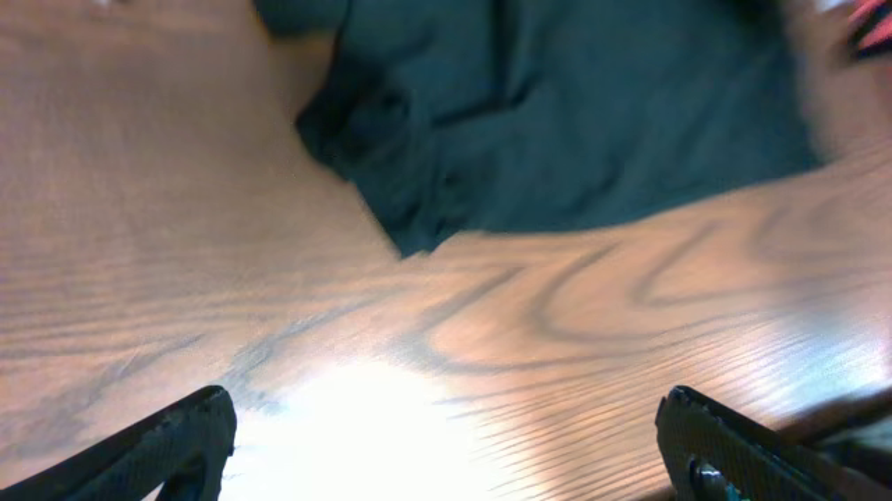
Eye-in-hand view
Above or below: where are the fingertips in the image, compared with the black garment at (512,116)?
below
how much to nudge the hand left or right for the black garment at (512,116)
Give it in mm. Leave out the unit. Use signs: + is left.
-46
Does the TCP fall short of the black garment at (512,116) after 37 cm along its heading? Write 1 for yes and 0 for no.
0
